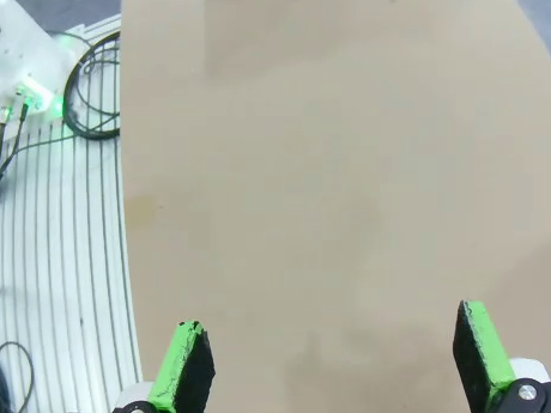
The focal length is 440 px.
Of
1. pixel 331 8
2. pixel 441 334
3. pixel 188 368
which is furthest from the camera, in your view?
pixel 331 8

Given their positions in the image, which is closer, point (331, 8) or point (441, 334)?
point (441, 334)

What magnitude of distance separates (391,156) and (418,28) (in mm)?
174

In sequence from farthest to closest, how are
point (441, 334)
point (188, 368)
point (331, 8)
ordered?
point (331, 8) → point (441, 334) → point (188, 368)

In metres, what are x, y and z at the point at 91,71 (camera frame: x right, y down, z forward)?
(-0.333, -0.248, 0.721)

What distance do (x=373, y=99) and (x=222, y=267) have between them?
0.237 m

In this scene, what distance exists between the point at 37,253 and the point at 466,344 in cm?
69.7

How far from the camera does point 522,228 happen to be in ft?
1.240

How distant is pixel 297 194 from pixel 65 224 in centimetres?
42.0

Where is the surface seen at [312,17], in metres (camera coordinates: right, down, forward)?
(0.045, -0.235, 0.507)

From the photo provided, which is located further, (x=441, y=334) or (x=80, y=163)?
(x=80, y=163)

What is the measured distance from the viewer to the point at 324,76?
1.556ft

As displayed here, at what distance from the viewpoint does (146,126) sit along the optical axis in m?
0.505

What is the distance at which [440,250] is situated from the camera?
391 millimetres

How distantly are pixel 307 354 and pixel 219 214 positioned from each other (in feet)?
0.546

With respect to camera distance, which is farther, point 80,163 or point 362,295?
point 80,163

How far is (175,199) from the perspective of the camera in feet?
1.518

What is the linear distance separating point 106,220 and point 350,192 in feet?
1.287

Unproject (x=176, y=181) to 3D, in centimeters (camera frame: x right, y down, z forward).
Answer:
(-10.8, -2.8, 47.0)

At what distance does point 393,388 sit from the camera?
353 millimetres

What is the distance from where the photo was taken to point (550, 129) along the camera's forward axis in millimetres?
402

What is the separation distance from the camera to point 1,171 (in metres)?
0.689

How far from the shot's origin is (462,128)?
42.4cm
